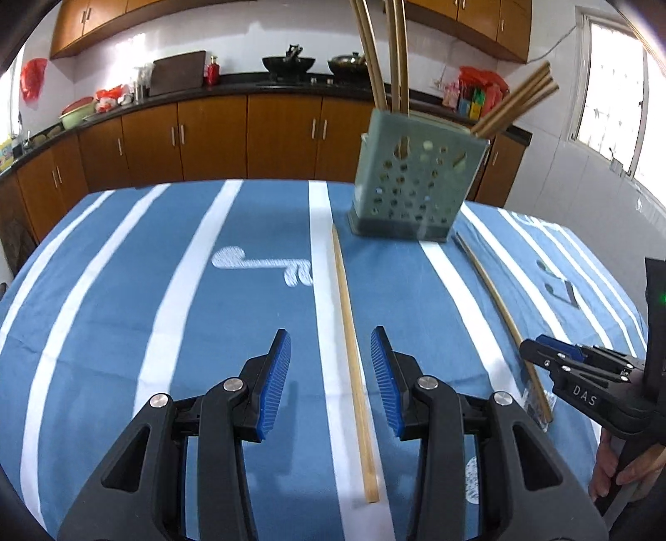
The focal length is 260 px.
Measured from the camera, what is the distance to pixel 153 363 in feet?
0.456

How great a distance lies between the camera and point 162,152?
41.45 inches

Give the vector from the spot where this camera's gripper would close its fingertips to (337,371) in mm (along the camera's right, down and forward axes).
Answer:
(4, 32, 32)

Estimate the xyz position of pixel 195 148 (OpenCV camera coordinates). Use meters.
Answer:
(-0.715, -0.638, 1.098)

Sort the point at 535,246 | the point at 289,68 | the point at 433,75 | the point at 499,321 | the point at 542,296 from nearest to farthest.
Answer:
the point at 499,321 → the point at 542,296 → the point at 535,246 → the point at 289,68 → the point at 433,75

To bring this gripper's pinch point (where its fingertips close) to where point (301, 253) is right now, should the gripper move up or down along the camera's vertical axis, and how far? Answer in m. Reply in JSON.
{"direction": "up", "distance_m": 0.052}

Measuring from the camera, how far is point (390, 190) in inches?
9.93

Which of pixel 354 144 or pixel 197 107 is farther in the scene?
pixel 354 144

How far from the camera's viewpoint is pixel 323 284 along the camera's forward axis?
22.3cm

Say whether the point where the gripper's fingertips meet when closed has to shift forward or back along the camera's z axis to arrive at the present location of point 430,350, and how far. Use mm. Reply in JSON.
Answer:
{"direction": "forward", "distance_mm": 51}

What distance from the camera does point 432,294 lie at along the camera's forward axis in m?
0.229

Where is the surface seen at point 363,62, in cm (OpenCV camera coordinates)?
(17.6, -117.0, 109.2)

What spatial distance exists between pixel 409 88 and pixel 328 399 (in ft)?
6.784

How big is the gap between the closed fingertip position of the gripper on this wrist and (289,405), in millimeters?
54

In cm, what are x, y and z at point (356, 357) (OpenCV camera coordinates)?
(1.7, 6.0, 17.0)

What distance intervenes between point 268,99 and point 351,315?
1241 mm

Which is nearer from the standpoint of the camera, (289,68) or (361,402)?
(361,402)

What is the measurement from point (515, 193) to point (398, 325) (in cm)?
203.5

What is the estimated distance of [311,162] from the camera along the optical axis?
1.301m

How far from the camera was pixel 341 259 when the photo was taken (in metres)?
0.243

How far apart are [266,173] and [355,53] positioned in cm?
91.6

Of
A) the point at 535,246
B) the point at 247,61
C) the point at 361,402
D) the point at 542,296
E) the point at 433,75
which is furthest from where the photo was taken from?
the point at 433,75

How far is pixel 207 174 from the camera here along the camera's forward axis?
1.213 metres

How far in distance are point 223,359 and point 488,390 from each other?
0.196 metres

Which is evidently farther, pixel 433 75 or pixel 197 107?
pixel 433 75

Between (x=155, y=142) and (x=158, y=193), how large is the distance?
3.659ft

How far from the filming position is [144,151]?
101.2 centimetres
